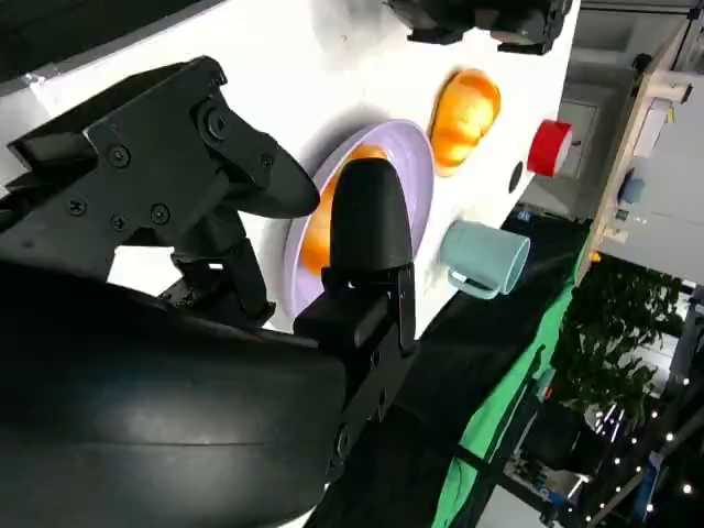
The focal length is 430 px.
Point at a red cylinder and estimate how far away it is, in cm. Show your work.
Position in the image: (551, 145)
Endpoints: (540, 175), (558, 121)
Apparent size = sqrt((558 - 540)^2 + (175 - 121)^2) = 57 px
Real size: about 9.7 cm
Distance from the camera = focal length * real size / apparent size = 430 * 9.7 / 57 = 73.2 cm
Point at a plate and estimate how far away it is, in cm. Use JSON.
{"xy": [409, 166], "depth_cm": 39.5}
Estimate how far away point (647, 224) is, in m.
2.492
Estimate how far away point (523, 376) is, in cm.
110.0
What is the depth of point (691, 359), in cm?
421.3
